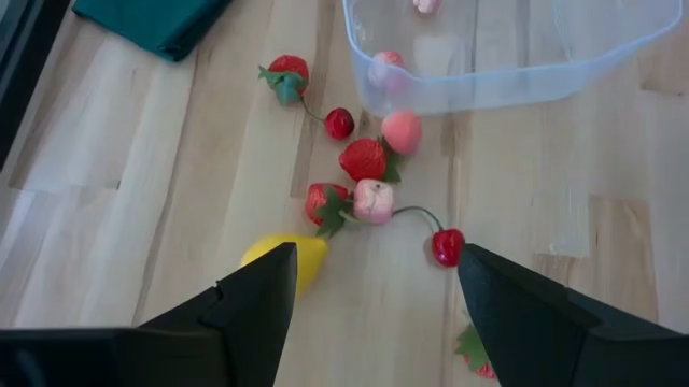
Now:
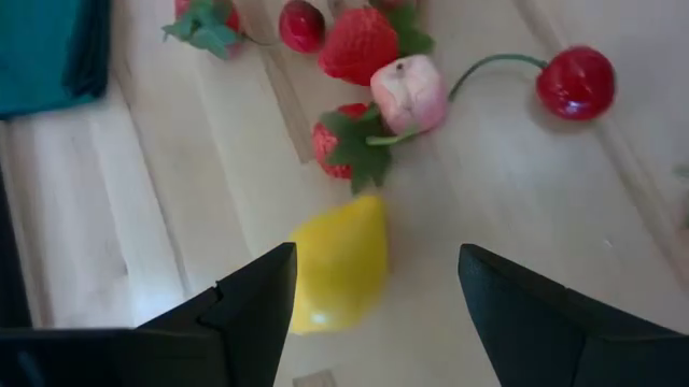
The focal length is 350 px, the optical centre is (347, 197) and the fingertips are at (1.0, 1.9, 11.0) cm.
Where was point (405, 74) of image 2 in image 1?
[378, 191]
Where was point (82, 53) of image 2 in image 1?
[187, 29]
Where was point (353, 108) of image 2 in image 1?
[342, 190]
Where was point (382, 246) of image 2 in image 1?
[313, 272]
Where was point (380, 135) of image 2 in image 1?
[347, 213]
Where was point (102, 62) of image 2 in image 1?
[194, 42]
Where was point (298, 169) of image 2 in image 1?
[285, 198]
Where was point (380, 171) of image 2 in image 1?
[335, 230]
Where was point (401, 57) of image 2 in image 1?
[381, 180]
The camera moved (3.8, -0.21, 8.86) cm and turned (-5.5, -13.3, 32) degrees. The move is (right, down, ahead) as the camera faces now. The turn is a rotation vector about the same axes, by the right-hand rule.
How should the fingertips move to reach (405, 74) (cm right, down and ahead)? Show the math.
Match in image 1: (378, 191)
Lens distortion: small
With the camera's turn undone = (378, 191) rotated by (5.5, 13.3, -32) degrees = (441, 118)
Parallax in y = 118 - 74 = 44 px
Pixels from centre = 118 - 197 = -79 px
Depth = (focal length × move down - pixels from centre × move ahead) / parallax = (350 × (-0.21) - (-79) × 8.86) / 44 = (-73.5 - (-699.94)) / 44 = 626.44 / 44 = 14.2 cm
Right of the camera = (x - centre x) × depth / focal length = (405 - 347) × 14.2 / 350 = 2.4 cm
Down from the camera = (y - centre y) × depth / focal length = (74 - 197) × 14.2 / 350 = -5.0 cm
Offset = (right, down, depth) - fingertips = (2.4, -5.0, 14.2) - (1.0, 1.9, 11.0) = (1.4, -6.9, 3.2) cm
Would closing now pinch that exact spot? no
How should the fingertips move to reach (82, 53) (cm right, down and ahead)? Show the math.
Match in image 1: (187, 29)
Lens distortion: small
With the camera's turn undone = (187, 29) rotated by (5.5, 13.3, -32) degrees = (202, 91)
Parallax in x = 202 - 82 = 120 px
Pixels from centre = 202 - 347 = -145 px
Depth = (focal length × move right - pixels from centre × move ahead) / parallax = (350 × 3.8 - (-145) × 8.86) / 120 = (1330 - (-1284.7)) / 120 = 2614.7 / 120 = 21.8 cm
Right of the camera ≈ -16.8 cm
Down from the camera ≈ -9.1 cm
Offset = (right, down, depth) - fingertips = (-16.8, -9.1, 21.8) - (1.0, 1.9, 11.0) = (-17.8, -11.0, 10.8) cm
Would closing now pinch that exact spot? no
